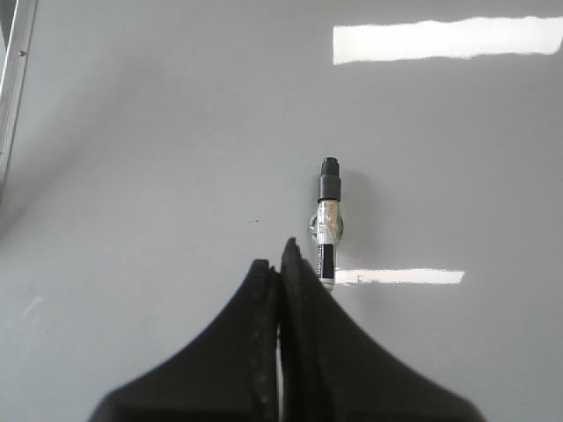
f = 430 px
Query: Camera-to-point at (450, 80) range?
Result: 427 mm, roughly.
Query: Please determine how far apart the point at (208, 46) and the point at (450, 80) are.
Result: 248 mm or so.
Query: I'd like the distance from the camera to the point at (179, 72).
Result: About 442 mm from the camera.
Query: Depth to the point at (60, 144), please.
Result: Depth: 423 mm.
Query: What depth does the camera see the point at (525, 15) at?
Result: The depth is 446 mm.
